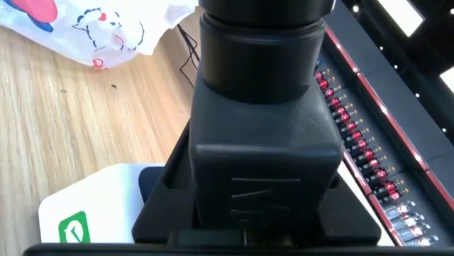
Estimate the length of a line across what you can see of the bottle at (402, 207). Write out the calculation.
Real size ≈ 20.6 cm
Edge pixels: (386, 215), (414, 202)
Size in the image = √((414 - 386)² + (215 - 202)²) = 31 px
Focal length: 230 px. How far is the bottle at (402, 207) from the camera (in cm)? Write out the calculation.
Distance = focal length × real size / size in the image = 230 × 20.6 / 31 = 152.8 cm
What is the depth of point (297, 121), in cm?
6.0
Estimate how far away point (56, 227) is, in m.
0.120
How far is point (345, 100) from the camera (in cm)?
170.7
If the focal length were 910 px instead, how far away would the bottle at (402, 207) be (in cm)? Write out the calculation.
Distance = focal length × real size / size in the image = 910 × 20.6 / 31 = 604.7 cm
